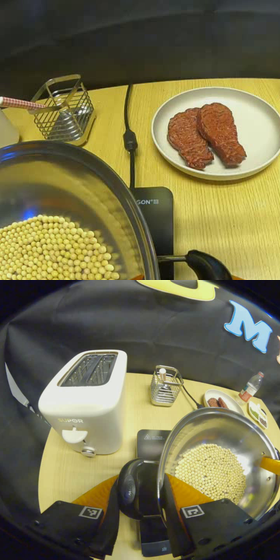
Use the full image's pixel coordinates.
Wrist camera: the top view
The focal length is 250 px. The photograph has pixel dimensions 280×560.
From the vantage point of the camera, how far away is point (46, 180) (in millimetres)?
223

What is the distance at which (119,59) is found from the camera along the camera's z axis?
51.3cm

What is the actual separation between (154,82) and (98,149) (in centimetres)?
23.9

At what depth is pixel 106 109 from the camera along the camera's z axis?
503mm

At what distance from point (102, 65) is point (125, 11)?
14.7cm

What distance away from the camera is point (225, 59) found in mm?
496

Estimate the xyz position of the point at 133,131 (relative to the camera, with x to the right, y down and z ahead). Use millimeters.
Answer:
(-12, -18, 435)

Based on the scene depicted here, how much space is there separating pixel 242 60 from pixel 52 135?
430 millimetres

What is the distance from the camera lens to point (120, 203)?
0.152 metres

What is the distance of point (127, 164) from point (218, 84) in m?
0.296

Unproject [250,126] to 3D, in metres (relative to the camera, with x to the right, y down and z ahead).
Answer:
(0.184, -0.031, 0.382)

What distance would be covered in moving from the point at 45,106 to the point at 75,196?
22.9 centimetres

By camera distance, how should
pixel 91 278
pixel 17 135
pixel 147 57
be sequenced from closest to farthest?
pixel 91 278
pixel 17 135
pixel 147 57

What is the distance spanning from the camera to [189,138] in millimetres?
366

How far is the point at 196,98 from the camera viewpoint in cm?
44.3

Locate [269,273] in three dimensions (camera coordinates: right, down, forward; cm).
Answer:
(14.3, 16.8, 20.7)

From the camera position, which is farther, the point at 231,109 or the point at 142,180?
the point at 231,109

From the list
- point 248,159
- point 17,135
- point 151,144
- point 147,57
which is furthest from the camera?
point 147,57

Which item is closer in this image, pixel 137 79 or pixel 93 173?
pixel 93 173

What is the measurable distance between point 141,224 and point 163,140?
25.9 centimetres

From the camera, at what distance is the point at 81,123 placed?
42.6 cm

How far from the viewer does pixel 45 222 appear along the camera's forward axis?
22.4 centimetres
